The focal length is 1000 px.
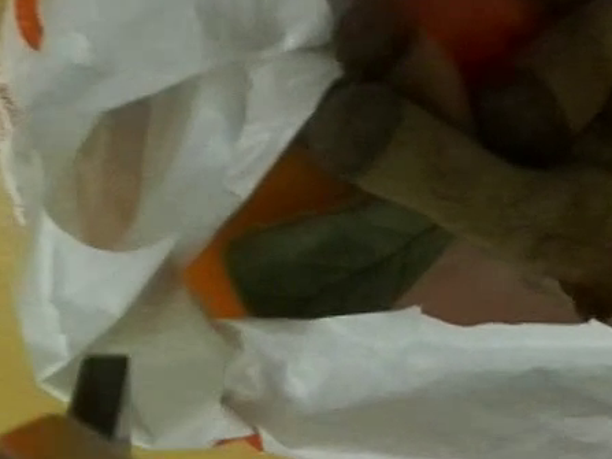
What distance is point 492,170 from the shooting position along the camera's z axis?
278mm

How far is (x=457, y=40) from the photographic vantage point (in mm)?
299

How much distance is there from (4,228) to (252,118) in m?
0.19

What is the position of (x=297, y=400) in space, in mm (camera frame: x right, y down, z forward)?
(-3, 57, 331)

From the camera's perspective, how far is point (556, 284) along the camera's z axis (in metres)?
0.31

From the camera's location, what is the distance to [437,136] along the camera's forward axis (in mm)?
272

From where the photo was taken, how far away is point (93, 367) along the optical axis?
145mm

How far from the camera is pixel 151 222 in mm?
272

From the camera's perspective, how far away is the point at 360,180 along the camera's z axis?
0.27m

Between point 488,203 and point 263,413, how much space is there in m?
0.11

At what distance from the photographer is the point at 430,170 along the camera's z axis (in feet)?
0.89

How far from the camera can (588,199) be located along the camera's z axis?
0.29 metres

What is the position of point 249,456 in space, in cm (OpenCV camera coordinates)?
(-2.9, 11.7, 51.1)

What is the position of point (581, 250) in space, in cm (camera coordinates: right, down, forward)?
(7.6, 0.6, 29.0)
